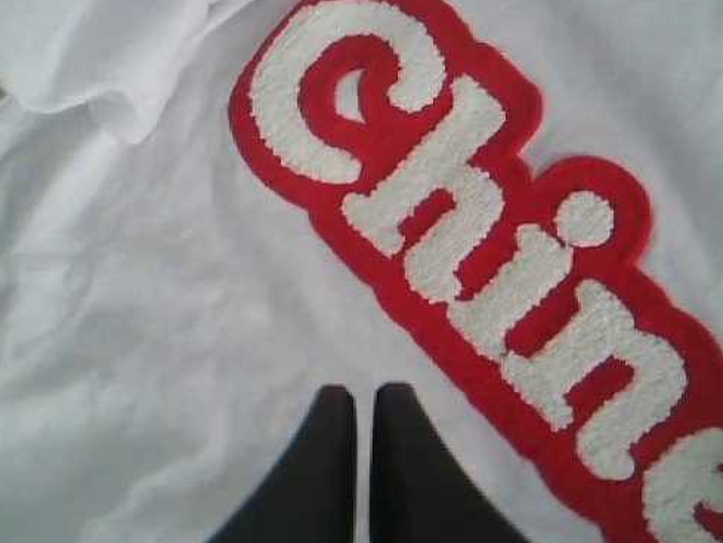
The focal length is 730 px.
Q: Estimate the distance from the camera to the point at (246, 119).
A: The camera is 26.3 cm from the point at (246, 119).
Q: distance from camera to the point at (552, 429)?
A: The point at (552, 429) sits about 23.1 cm away.
Q: Compute the depth of the point at (365, 252) in camera coordinates.
A: 25.0 cm from the camera.
Q: How far into the scene is the point at (451, 194), counting from the camera?
A: It's roughly 24.5 cm from the lens.
Q: please estimate depth for the point at (459, 170)
A: The camera is 24.5 cm from the point at (459, 170).
Q: What's the depth to the point at (507, 175)?
A: The depth is 24.1 cm.
Q: Guess how far the point at (315, 227) is from the lens.
A: 25.5 cm.
